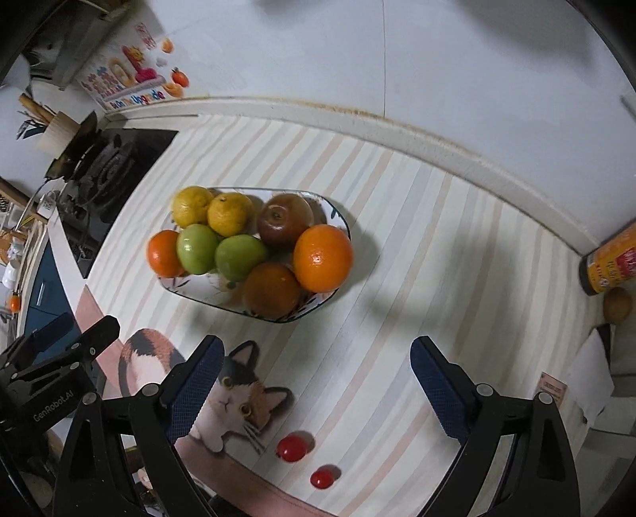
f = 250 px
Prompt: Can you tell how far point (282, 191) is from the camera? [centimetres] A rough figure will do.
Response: About 30 centimetres.

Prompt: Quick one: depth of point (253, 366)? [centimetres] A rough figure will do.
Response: About 26 centimetres.

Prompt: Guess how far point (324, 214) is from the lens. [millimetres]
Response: About 284 millimetres.

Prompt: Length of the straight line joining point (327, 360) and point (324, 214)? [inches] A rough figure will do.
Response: About 6 inches.

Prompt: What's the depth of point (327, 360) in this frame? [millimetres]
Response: About 254 millimetres.

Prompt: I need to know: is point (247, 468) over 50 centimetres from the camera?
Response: No.

